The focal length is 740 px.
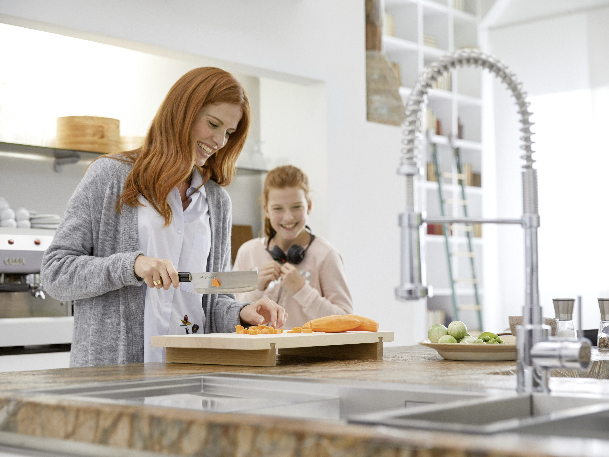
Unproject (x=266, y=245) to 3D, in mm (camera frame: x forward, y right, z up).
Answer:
(3432, -176, -78)

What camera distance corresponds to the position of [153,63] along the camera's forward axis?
4.35 metres

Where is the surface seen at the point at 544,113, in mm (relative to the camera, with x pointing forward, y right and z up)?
(7247, 2368, 1136)

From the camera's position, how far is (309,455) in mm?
745

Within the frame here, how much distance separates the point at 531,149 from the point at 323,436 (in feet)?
2.10

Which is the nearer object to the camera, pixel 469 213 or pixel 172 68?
pixel 172 68

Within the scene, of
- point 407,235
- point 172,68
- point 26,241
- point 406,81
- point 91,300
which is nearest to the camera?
point 407,235

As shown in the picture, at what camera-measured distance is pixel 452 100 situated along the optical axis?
23.8 ft

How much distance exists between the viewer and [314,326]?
1.84 meters

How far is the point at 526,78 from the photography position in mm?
7455

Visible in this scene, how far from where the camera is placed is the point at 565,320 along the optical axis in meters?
2.05

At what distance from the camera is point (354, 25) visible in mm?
4644

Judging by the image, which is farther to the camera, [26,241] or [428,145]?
[428,145]

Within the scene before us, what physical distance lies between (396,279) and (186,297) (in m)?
2.90

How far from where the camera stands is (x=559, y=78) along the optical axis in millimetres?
7134

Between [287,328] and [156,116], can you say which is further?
[287,328]

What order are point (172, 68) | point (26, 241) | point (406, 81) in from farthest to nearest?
point (406, 81) > point (172, 68) > point (26, 241)

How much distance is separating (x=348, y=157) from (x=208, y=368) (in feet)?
10.3

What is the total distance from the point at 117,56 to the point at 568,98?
461cm

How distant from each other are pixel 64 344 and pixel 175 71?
1.83 m

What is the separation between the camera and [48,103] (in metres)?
3.80

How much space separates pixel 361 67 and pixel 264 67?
0.83 m

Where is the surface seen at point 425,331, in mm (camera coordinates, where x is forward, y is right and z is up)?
(6304, 1034, -879)
